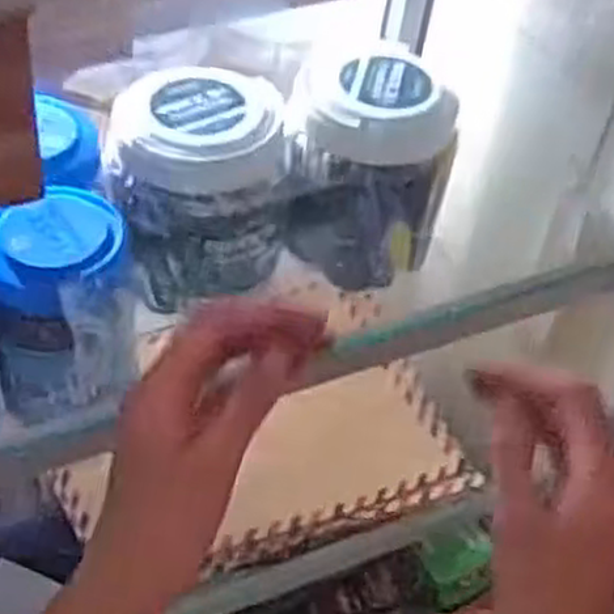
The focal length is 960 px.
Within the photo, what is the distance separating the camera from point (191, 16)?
26.30 inches

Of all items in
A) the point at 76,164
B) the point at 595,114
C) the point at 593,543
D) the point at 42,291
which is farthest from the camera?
the point at 595,114

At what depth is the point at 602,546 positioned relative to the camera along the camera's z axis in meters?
0.37

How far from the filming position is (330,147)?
71.1 centimetres

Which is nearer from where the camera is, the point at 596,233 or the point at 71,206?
the point at 71,206

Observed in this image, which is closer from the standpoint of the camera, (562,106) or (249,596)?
(249,596)

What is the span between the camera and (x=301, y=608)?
0.81 metres

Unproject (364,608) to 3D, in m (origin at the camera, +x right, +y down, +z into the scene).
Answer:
(0.050, 0.262, 0.825)

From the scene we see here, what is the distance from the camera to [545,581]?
0.37m

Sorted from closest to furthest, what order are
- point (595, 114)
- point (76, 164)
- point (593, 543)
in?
point (593, 543), point (76, 164), point (595, 114)

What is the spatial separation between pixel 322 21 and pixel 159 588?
1.868ft

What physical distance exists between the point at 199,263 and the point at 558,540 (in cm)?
38.2

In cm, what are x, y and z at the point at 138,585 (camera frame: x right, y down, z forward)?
(-6.1, 10.1, 33.8)

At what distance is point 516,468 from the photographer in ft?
1.24

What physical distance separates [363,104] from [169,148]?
0.475 feet

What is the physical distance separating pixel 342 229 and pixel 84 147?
20.9cm

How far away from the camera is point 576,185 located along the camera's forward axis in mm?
755

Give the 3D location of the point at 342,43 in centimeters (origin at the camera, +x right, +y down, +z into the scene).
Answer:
(2.7, -21.1, 79.7)

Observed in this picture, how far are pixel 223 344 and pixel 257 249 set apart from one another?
0.37 metres

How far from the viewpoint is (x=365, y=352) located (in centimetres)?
48.9

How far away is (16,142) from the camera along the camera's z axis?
0.48 metres

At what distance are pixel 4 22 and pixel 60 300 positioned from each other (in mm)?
194
